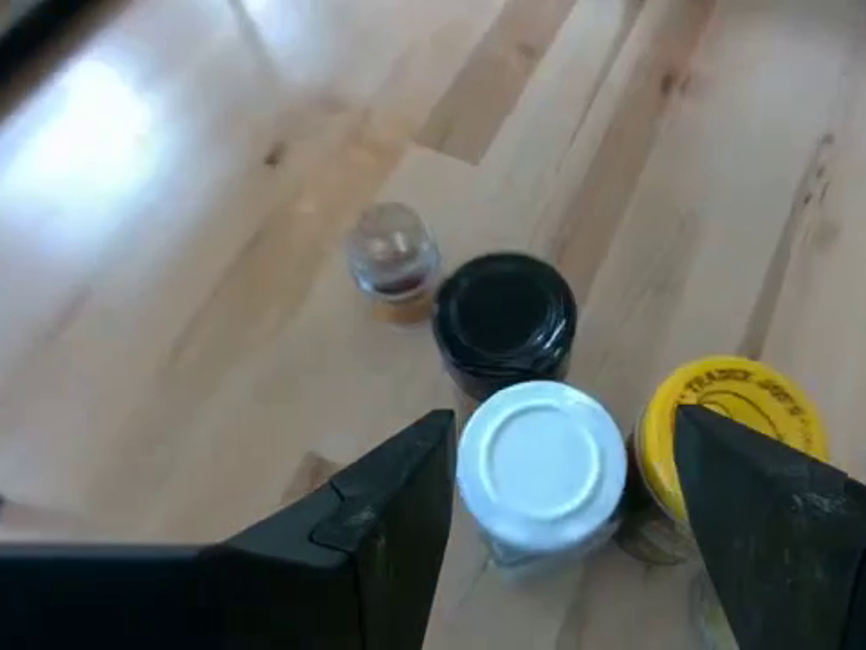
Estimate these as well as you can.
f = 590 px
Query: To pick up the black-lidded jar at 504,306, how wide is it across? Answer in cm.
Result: 4.3 centimeters
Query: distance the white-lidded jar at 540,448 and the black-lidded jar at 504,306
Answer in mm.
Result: 46 millimeters
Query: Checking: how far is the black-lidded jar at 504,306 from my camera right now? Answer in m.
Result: 0.180 meters
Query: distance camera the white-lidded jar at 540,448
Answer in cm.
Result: 15.7 centimeters
